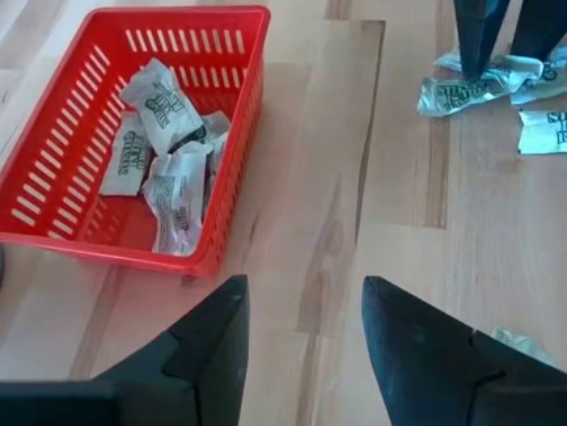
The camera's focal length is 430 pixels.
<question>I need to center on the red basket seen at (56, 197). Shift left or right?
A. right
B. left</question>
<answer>B</answer>
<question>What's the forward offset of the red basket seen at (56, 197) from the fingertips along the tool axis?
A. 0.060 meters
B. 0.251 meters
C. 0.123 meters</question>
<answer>C</answer>
